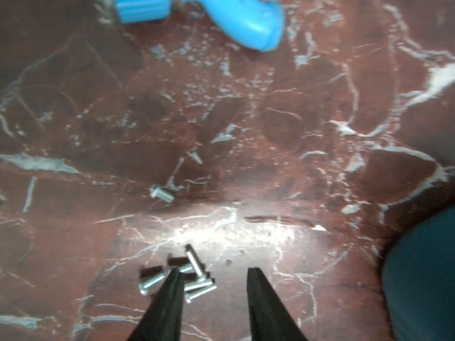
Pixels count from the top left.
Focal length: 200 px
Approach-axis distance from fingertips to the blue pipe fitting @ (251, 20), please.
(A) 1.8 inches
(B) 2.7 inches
(A) 1.8 inches
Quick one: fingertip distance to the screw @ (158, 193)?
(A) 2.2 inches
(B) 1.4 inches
(A) 2.2 inches
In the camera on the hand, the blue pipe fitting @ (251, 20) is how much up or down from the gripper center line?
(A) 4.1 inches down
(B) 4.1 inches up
(B) 4.1 inches up
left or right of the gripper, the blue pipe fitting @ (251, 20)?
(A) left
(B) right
(B) right
